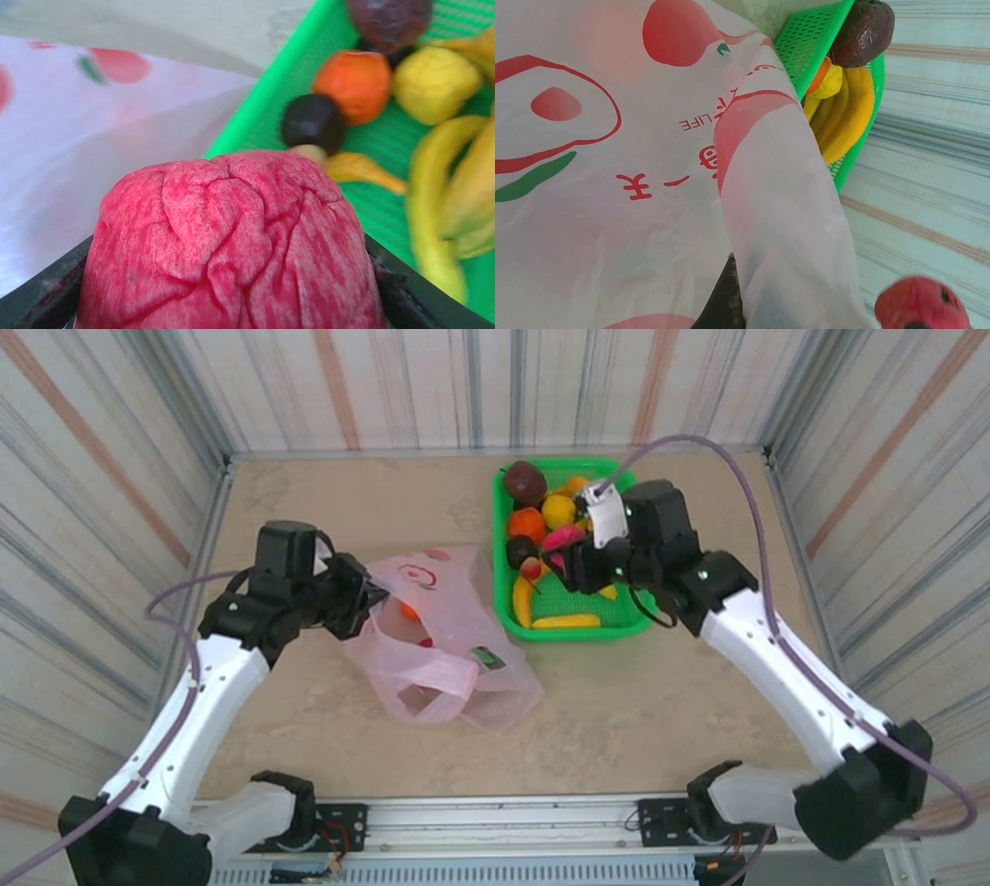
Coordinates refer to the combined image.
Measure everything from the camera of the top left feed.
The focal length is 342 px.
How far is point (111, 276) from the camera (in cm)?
6.8
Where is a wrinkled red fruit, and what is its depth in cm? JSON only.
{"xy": [230, 245], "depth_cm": 6.7}
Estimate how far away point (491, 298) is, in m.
0.260
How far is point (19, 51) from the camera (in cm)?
24.4
